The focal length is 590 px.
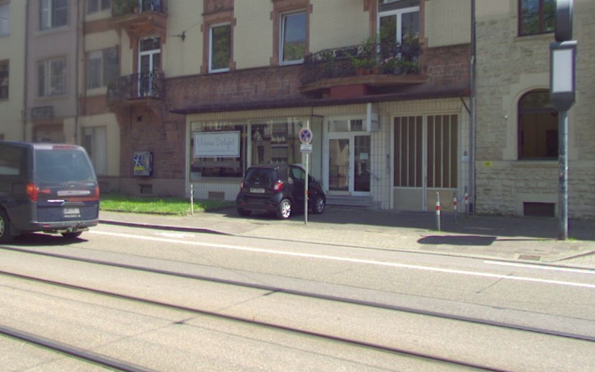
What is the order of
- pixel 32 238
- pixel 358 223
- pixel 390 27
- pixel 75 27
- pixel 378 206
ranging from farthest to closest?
pixel 75 27, pixel 390 27, pixel 378 206, pixel 358 223, pixel 32 238

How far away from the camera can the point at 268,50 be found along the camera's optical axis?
72.1 ft

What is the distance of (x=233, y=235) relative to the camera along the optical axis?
482 inches

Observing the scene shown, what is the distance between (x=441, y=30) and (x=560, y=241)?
334 inches

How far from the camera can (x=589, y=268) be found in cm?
1016

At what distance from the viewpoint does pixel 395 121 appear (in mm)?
19834

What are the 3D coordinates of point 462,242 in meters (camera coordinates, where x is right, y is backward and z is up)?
(3.33, -12.53, -1.10)

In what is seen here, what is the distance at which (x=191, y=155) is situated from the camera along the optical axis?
947 inches

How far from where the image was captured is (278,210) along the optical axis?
17423mm

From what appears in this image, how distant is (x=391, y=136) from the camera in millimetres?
19922

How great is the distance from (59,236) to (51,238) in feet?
0.58

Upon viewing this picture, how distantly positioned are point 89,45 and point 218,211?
14.8 meters

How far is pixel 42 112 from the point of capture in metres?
28.6

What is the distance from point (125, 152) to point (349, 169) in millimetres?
13851

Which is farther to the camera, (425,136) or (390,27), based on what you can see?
(390,27)

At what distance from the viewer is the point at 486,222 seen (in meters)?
15.2

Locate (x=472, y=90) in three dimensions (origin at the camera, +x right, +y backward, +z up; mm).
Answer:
(5229, -18260, 2817)

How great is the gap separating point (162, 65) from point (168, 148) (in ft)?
22.1

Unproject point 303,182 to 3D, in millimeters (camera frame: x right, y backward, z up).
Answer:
(125, -15397, 85)

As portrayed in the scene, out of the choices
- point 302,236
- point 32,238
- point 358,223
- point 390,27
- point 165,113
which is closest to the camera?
point 32,238

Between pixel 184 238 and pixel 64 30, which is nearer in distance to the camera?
pixel 184 238

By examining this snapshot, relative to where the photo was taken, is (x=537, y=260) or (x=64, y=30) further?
(x=64, y=30)

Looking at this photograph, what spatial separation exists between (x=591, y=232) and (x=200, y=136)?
1472 centimetres
